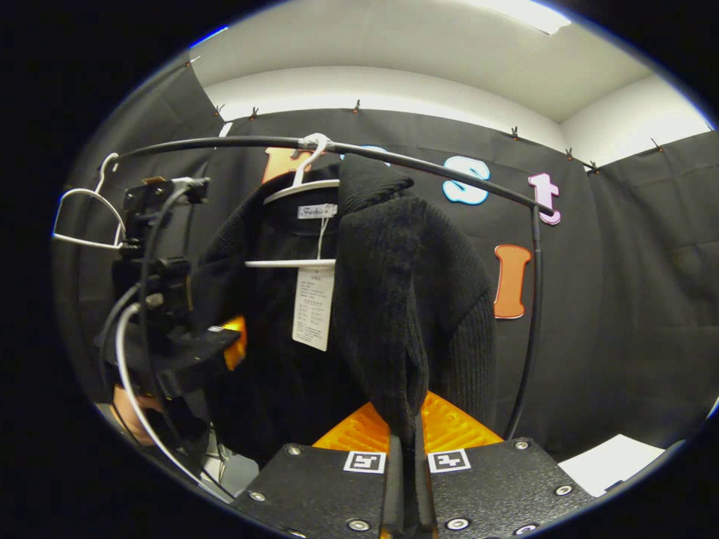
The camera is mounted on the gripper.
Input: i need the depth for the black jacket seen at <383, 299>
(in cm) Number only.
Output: 11.3
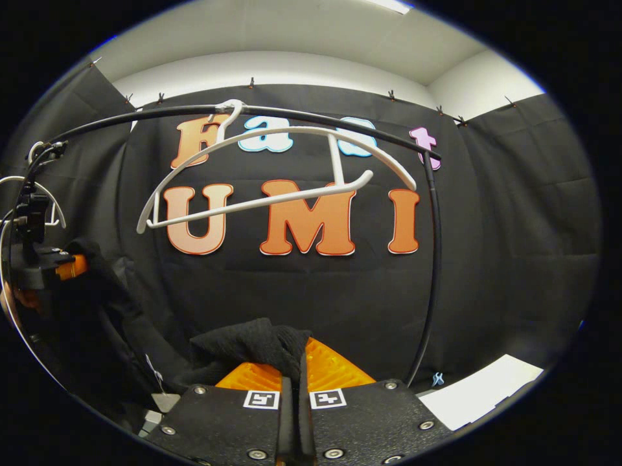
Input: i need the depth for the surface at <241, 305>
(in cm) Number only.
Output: 75.4
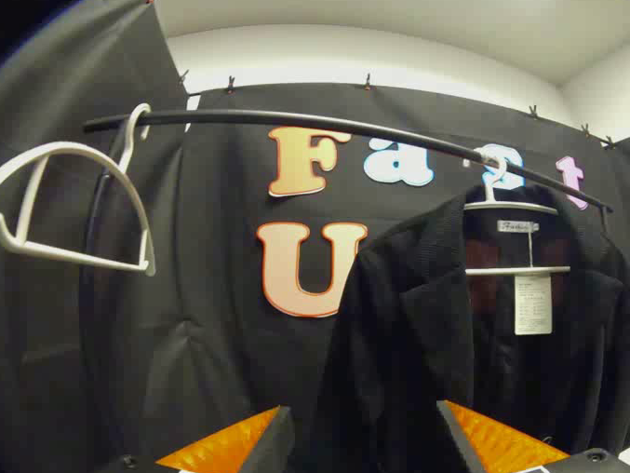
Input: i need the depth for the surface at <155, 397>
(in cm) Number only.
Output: 63.0
